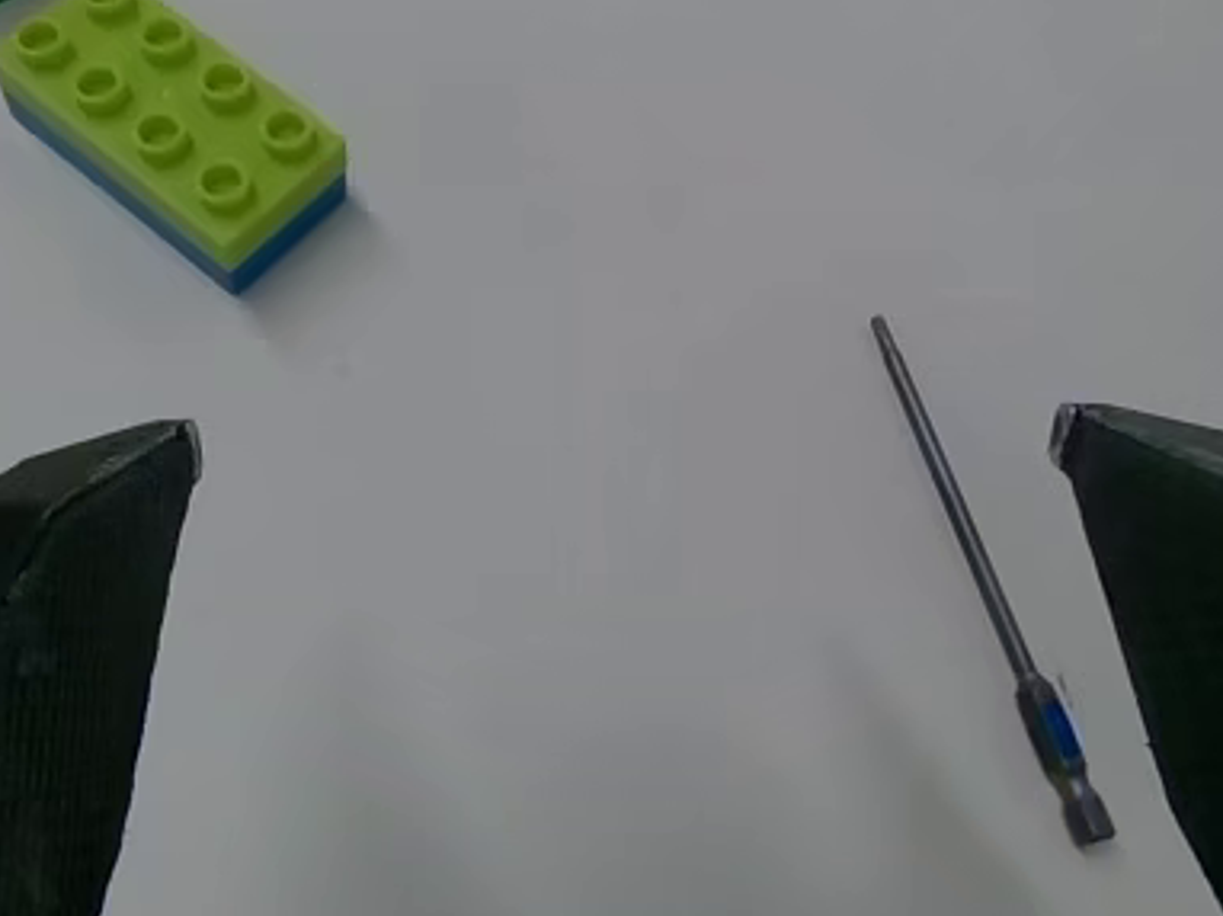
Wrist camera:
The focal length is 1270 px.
### To set a sponge in the opposite half of the image from the block near (x=212, y=155), should the robot put it in the right or left half?
a. left
b. right
b.

### Which side of centre would the block near (x=212, y=155) appear on in a copy of this photo wrongly mirrored left-to-right twice, left or right?
a. left
b. right
a.

